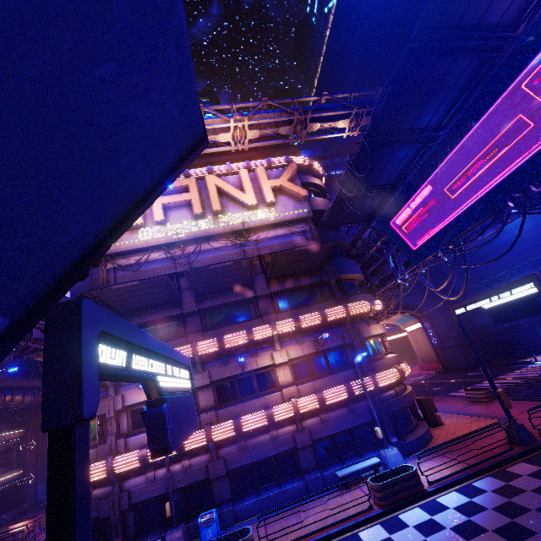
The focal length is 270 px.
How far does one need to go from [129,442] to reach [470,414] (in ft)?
75.2

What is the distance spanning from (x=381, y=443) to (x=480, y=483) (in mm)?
5493

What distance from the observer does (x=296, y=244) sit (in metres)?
20.9

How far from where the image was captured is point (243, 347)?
17.1m

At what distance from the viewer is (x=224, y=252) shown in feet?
65.8

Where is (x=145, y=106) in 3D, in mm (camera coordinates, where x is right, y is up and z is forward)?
(-1677, 2200, 3639)

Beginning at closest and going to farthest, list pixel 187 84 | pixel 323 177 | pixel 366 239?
pixel 187 84
pixel 366 239
pixel 323 177

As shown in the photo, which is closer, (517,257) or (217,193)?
(217,193)

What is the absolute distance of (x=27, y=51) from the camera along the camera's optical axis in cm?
229

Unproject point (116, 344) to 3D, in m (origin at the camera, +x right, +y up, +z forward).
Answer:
(-1.66, -0.79, 2.90)

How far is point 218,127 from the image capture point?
19.8m

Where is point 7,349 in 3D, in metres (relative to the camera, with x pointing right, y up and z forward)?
(-3.42, -1.03, 3.51)

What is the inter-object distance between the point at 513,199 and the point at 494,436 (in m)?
13.0

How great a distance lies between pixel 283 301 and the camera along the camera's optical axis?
19.7 metres

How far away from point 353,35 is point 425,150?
6866 centimetres

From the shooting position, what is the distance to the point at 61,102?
2.71 meters

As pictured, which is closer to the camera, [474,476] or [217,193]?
[474,476]

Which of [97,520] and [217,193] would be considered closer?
[97,520]

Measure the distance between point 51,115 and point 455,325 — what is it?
51849mm

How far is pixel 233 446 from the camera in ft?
50.1

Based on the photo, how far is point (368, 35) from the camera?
62406 millimetres

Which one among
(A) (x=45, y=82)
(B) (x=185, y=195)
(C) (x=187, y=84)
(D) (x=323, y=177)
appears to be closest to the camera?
(A) (x=45, y=82)

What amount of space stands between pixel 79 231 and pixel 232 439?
15.7m
